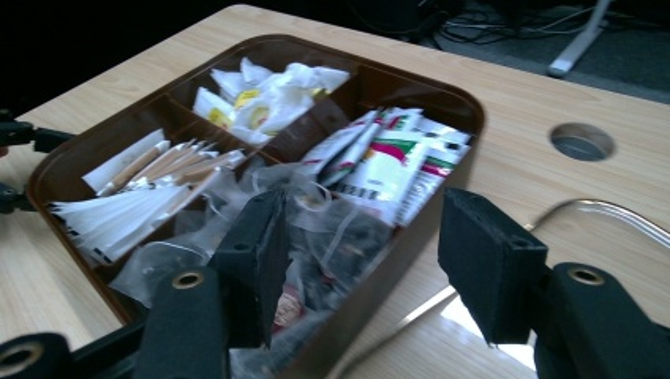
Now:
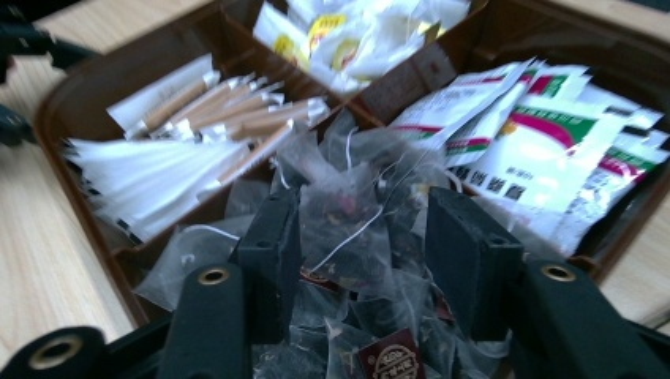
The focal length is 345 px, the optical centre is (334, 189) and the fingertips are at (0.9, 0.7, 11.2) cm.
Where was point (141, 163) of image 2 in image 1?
[109, 208]
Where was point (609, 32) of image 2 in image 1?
[430, 85]
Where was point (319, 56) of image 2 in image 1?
[240, 120]
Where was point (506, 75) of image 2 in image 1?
[369, 118]
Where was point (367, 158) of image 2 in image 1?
[267, 184]
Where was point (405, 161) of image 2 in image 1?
[294, 184]
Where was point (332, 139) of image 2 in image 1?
[247, 176]
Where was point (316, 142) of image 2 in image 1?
[235, 179]
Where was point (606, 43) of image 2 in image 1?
[434, 92]
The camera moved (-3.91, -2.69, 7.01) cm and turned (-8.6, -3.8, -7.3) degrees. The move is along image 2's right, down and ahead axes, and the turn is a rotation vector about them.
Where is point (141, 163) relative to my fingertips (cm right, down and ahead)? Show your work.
Match in image 1: (109, 208)
Lens distortion: small
Without the rotation = (109, 208) rotated by (8.6, 3.8, 7.3) degrees = (141, 130)
Shift in y = 130 − 163 = -33 px
Pixels from centre = 130 − 189 = -59 px
Depth = (focal length × move down − pixels from centre × move ahead) ÷ shift = (345 × (-2.69) − (-59) × 7.01) ÷ (-33) = (-928.05 − (-413.59)) ÷ (-33) = -514.46 ÷ (-33) = 15.6 cm
Right of the camera = (x − centre x) × depth ÷ focal length = (141 − 334) × 15.6 ÷ 345 = -8.7 cm
Down from the camera = (y − centre y) × depth ÷ focal length = (163 − 189) × 15.6 ÷ 345 = -1.2 cm
From the fingertips = (right, down, depth) − fingertips = (-8.7, -1.2, 15.6) − (0.9, 0.7, 11.2) = (-9.6, -1.9, 4.4) cm
Between the fingers? no
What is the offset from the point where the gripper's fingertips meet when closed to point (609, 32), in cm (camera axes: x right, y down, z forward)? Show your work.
Match in image 1: (430, 85)
Lens distortion: small
Without the rotation = (430, 85) rotated by (8.6, 3.8, 7.3) degrees = (479, 38)
Shift in x = 479 − 609 = -130 px
Pixels from centre = 479 − 334 = 145 px
Depth = (focal length × move right − pixels from centre × move ahead) ÷ shift = (345 × (-3.91) − 145 × 7.01) ÷ (-130) = (-1348.95 − 1016.45) ÷ (-130) = -2365.4 ÷ (-130) = 18.2 cm
Right of the camera ≈ 14.7 cm
Down from the camera ≈ -8.4 cm
From the fingertips = (right, down, depth) − fingertips = (14.7, -8.4, 18.2) − (0.9, 0.7, 11.2) = (13.8, -9.1, 7.0) cm
Between the fingers? no
